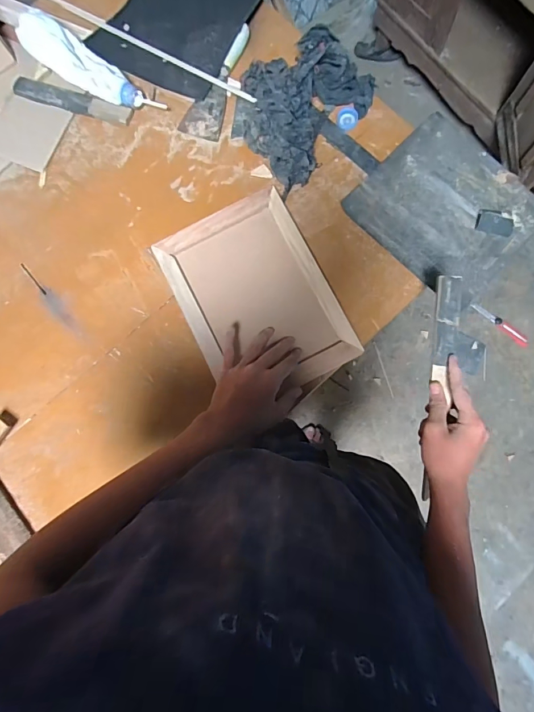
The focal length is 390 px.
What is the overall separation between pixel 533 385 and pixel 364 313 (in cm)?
104.8

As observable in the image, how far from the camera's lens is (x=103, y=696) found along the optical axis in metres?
0.143

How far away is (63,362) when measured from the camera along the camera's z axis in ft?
1.994

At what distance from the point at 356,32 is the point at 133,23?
124.6cm

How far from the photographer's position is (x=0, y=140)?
2.148ft

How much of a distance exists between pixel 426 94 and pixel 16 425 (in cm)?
167.7

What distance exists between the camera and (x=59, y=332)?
616mm

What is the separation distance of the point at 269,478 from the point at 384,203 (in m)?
0.454

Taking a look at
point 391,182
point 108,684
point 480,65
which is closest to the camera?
point 108,684

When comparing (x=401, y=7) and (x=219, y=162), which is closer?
(x=219, y=162)

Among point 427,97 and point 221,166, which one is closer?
point 221,166

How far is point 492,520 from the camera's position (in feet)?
4.036

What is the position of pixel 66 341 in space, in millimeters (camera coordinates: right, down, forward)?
(-304, -23, 612)

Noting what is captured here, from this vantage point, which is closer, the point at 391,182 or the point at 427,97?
the point at 391,182

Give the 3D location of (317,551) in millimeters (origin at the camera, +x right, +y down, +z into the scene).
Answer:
(35, 133, 269)

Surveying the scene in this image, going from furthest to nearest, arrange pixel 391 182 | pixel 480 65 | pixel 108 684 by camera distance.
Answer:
pixel 480 65 > pixel 391 182 > pixel 108 684

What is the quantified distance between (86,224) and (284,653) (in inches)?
25.20

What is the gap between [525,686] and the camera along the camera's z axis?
1.149 meters

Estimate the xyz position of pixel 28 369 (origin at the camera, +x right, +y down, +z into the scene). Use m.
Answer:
(-0.359, 0.020, 0.611)

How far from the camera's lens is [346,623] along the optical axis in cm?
21.2

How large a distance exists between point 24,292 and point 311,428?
0.950 metres

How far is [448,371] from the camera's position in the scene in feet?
1.606

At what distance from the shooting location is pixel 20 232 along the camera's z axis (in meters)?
0.638
